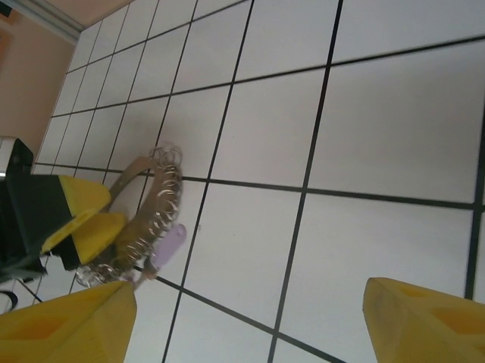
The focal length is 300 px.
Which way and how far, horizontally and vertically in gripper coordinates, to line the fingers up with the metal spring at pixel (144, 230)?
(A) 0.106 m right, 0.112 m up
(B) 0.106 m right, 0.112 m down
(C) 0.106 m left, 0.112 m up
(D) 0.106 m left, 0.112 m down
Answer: (D) 0.106 m left, 0.112 m down
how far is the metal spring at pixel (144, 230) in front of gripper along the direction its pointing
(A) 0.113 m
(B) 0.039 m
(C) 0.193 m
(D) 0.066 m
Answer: (C) 0.193 m
